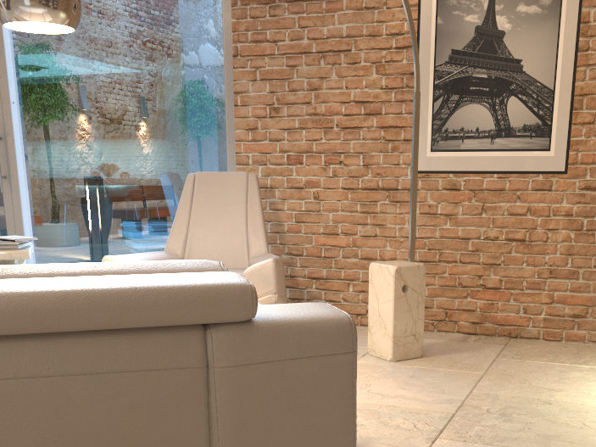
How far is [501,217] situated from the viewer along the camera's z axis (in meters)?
4.51

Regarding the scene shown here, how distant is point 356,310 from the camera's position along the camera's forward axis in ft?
16.1

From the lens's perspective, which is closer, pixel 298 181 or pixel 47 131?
pixel 298 181

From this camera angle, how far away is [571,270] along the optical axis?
14.3ft

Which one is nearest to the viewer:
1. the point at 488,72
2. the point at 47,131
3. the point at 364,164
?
the point at 488,72

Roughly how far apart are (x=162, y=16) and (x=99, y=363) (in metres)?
4.25

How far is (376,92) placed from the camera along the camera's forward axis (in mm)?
4792

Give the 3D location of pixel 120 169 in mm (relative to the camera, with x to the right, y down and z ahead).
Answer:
(-1293, -374, 5707)

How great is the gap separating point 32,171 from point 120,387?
4.78 meters

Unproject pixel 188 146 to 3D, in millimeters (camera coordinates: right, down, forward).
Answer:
(-760, -516, 5462)

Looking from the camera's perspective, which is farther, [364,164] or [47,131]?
[47,131]

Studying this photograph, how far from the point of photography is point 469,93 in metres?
4.54

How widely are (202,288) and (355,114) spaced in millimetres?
3354

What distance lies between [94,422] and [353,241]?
11.2 feet

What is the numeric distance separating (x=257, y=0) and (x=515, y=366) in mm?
2831

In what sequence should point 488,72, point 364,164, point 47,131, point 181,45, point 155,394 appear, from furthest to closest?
point 47,131 → point 181,45 → point 364,164 → point 488,72 → point 155,394

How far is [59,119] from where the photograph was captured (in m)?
5.89

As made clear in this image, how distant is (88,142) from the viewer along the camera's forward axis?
19.0 ft

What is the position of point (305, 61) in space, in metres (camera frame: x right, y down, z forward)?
(0.05, -0.99, 4.97)

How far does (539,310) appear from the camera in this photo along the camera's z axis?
14.5 feet

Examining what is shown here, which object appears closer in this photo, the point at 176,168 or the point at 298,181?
the point at 298,181

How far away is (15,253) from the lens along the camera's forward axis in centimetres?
486

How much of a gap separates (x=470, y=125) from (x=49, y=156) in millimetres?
3223
